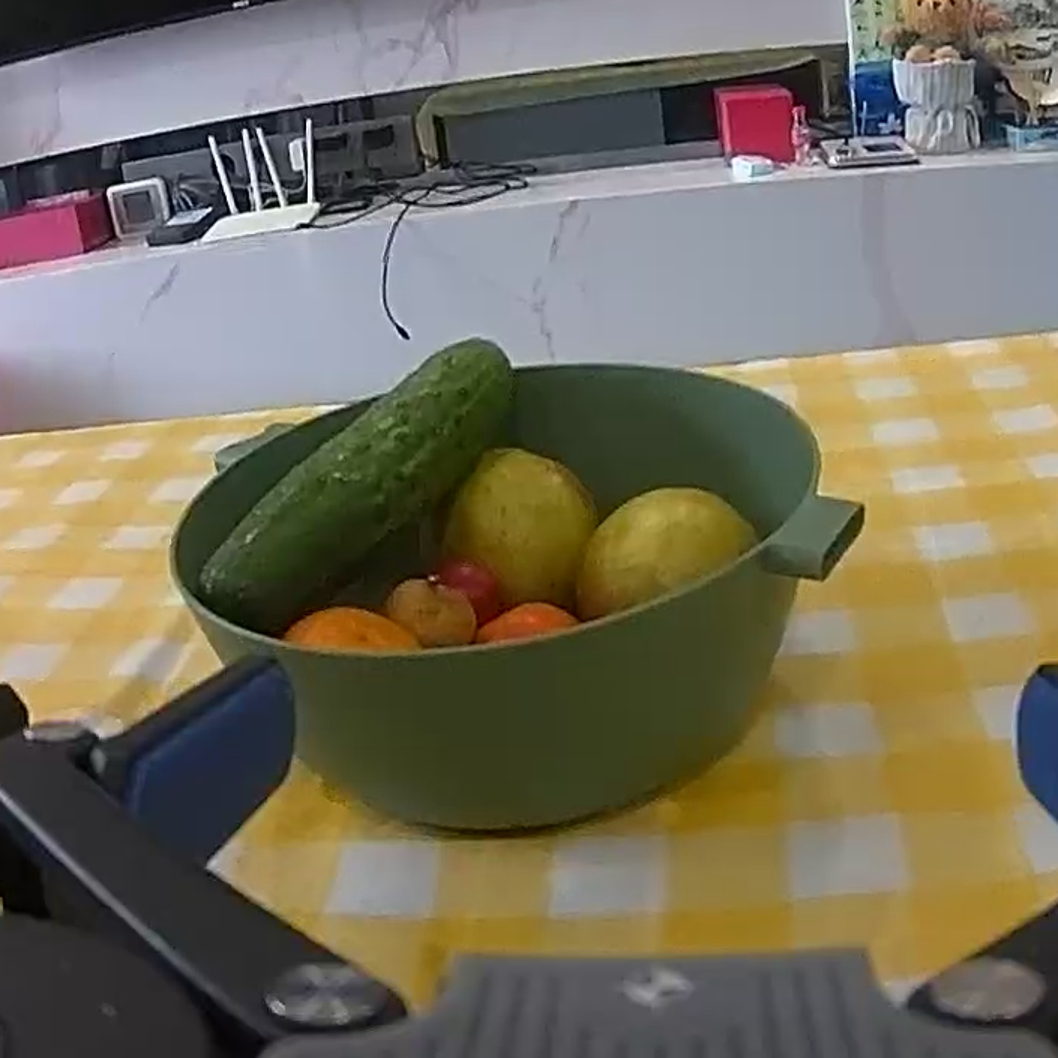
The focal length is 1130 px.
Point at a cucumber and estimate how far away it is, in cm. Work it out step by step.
Position in the image: (420, 438)
Endpoints: (326, 442), (397, 529)
Size in pixels = √((397 − 326)² + (529 − 442)²) = 112 px
Physical size ≈ 3.5 cm
Distance = focal length × physical size ÷ size in pixels = 1130 × 3.5 ÷ 112 = 35.3 cm
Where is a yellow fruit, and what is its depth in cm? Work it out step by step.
Position in the image: (662, 541)
Endpoints: (578, 583), (731, 506)
Size in pixels = √((731 − 578)² + (583 − 506)²) = 171 px
Physical size ≈ 5.2 cm
Distance = focal length × physical size ÷ size in pixels = 1130 × 5.2 ÷ 171 = 34.4 cm
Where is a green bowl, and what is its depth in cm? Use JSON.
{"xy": [554, 730], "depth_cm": 26.1}
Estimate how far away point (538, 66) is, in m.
1.921
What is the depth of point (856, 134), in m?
1.929
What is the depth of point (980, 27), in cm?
184.8
